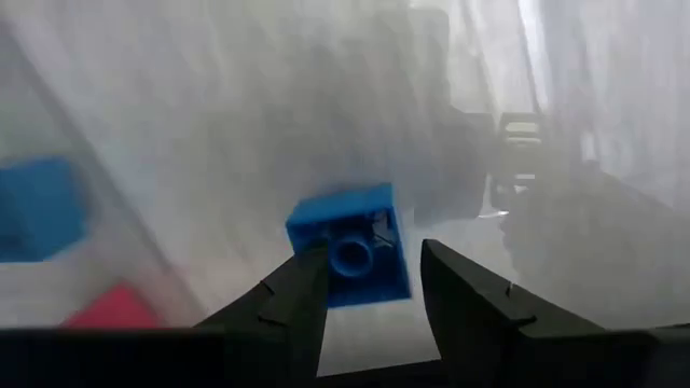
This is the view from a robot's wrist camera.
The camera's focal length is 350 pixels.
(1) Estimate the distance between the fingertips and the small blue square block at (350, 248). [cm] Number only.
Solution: 1
